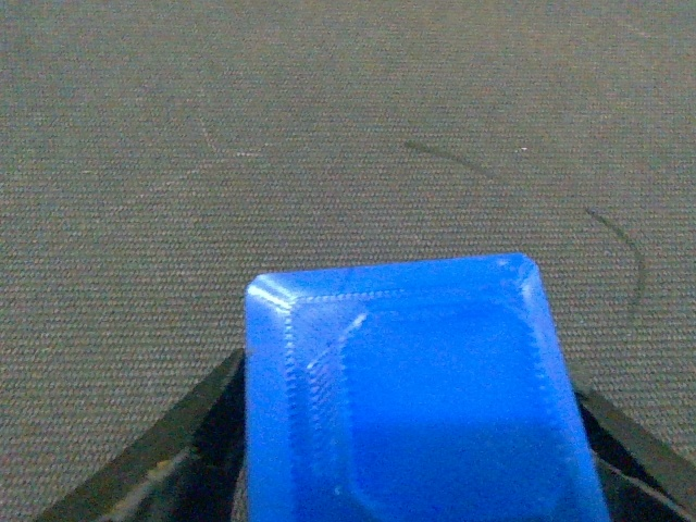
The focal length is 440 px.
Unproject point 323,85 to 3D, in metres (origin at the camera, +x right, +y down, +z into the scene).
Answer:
(-0.013, -0.074, 0.173)

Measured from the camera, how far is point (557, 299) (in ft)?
0.440

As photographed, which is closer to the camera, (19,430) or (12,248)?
(19,430)

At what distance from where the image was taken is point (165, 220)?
0.467 ft

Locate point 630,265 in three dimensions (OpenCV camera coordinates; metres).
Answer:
(0.088, -0.002, 0.142)

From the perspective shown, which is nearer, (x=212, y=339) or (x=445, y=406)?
(x=445, y=406)

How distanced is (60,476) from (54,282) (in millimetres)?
56

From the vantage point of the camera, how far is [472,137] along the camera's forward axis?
0.164 meters

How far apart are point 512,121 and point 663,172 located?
0.189 feet

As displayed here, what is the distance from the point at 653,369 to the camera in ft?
0.414

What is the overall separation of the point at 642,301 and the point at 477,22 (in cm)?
13.9

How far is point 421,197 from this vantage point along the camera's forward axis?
150 mm

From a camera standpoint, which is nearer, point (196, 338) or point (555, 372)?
point (555, 372)

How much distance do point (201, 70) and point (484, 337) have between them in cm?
16.0

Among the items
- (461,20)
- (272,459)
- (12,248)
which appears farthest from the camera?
(461,20)

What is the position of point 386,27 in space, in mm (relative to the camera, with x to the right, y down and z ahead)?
(13, -107, 190)

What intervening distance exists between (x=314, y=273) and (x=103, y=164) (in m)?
0.118

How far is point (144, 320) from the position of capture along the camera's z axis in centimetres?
12.7

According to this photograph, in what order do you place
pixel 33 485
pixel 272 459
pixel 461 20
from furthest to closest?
pixel 461 20 → pixel 33 485 → pixel 272 459

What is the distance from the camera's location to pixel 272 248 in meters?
0.139

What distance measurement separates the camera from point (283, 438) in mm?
64

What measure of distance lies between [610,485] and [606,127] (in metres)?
0.147

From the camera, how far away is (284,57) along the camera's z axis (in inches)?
7.03
